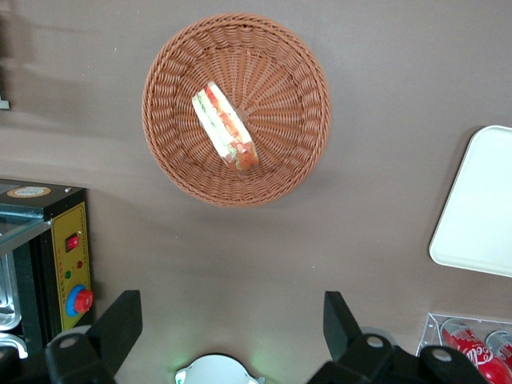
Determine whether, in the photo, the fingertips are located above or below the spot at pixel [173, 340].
In the photo, the fingertips are above the spot at pixel [173, 340].
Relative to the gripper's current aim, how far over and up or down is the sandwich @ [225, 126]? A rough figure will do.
Roughly 0.03 meters to the left and 0.10 meters up.
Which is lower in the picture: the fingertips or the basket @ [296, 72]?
In the picture, the fingertips appear lower than the basket @ [296, 72].
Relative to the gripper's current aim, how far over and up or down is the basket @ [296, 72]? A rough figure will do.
Roughly 0.07 meters to the right and 0.19 meters up.
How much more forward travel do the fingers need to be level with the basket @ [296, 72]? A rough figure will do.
Around 0.36 meters to go.
